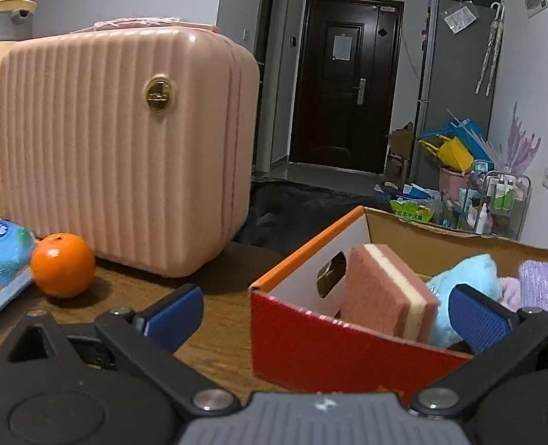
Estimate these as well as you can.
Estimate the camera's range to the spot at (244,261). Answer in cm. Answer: 43 cm
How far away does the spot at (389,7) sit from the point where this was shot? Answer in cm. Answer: 390 cm
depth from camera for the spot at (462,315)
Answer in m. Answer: 0.12 m
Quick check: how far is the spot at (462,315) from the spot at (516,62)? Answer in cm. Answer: 249 cm
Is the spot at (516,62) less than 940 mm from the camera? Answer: no
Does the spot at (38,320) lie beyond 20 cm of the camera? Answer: no
